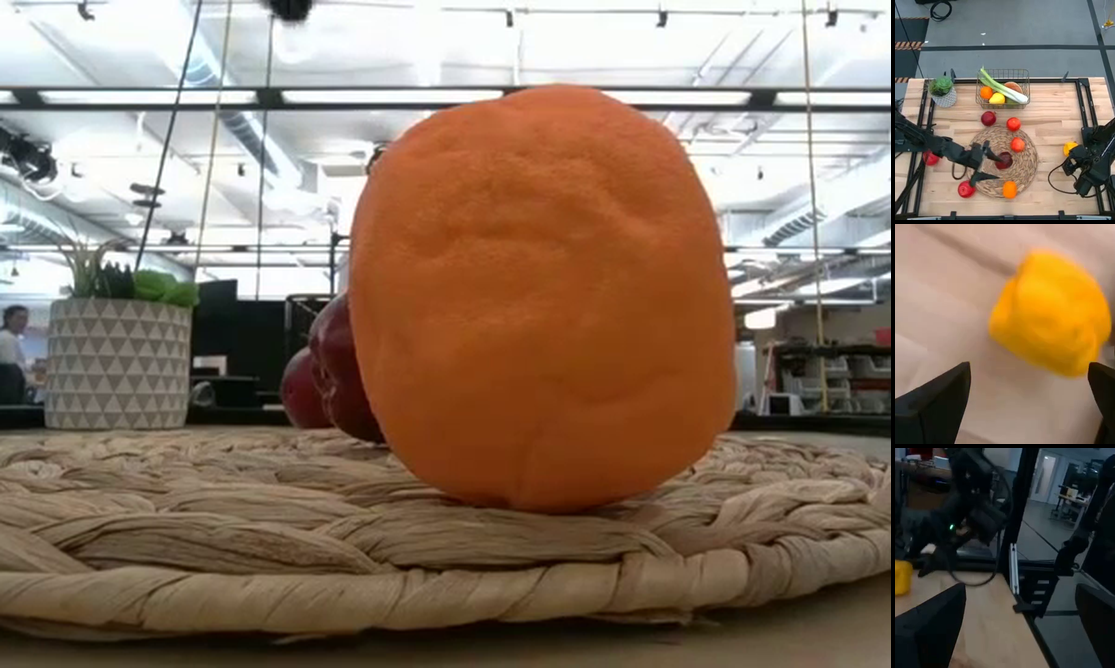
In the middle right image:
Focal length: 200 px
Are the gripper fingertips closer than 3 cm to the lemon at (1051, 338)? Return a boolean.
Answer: True
